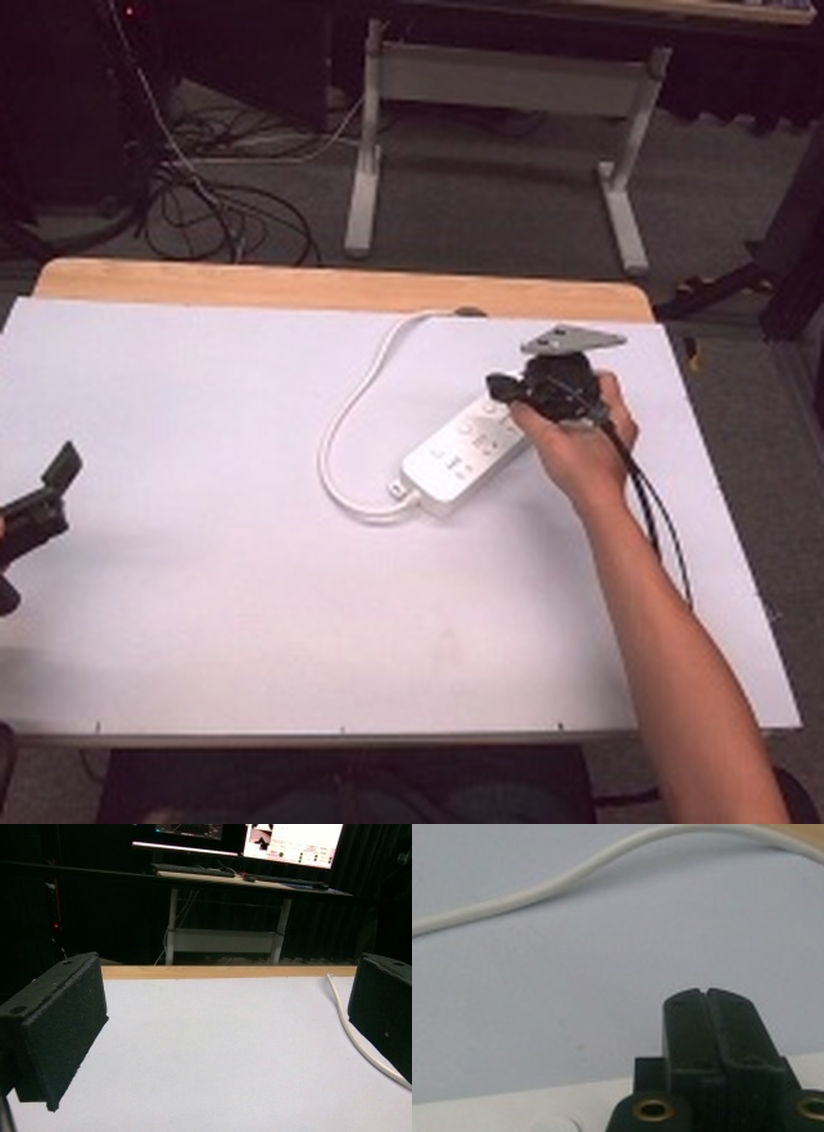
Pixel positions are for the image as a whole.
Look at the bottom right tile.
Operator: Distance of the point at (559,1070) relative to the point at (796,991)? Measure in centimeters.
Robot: ~10.1 cm
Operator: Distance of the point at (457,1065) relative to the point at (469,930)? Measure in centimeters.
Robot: ~6.8 cm
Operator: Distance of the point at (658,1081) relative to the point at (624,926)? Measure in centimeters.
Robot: ~14.4 cm
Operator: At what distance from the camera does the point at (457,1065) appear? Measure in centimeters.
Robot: ~17.9 cm
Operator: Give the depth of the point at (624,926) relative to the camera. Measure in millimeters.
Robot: ~224 mm
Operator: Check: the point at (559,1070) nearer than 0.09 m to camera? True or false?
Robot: false
